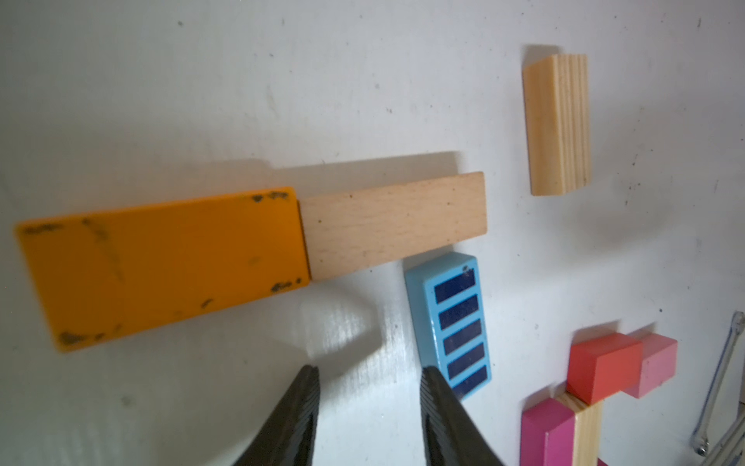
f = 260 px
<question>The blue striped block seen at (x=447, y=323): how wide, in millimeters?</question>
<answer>31</answer>
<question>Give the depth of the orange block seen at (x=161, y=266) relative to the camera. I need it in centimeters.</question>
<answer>6.5</answer>
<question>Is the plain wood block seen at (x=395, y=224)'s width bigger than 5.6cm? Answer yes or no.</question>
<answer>no</answer>
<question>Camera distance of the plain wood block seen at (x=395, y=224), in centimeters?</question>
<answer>9.0</answer>
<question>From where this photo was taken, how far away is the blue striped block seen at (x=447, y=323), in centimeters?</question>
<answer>10.5</answer>
